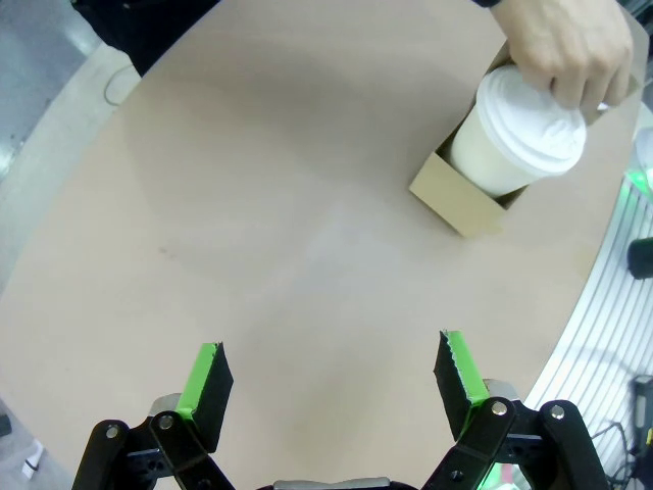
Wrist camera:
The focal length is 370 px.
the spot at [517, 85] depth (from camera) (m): 0.22
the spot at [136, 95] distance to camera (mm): 393
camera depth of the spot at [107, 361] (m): 0.35
